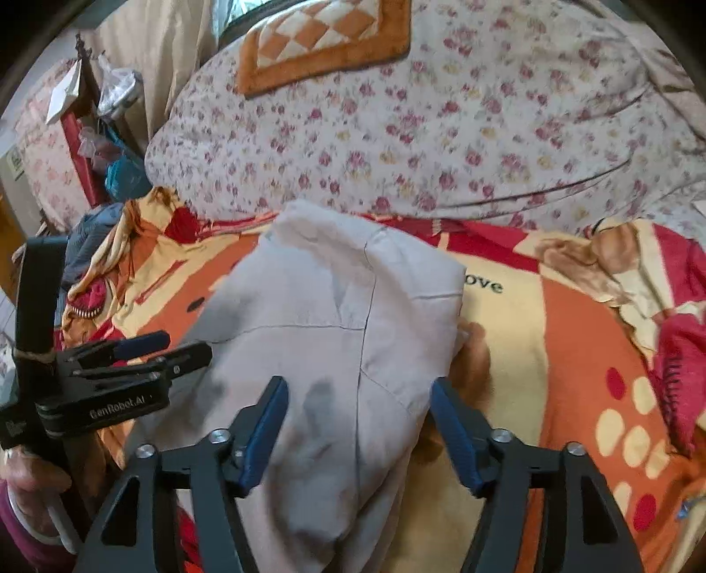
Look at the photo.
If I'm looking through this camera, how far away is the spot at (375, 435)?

12.1 centimeters.

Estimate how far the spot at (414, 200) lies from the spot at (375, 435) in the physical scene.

38.4 centimeters.

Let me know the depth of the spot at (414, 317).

16.1 centimeters.

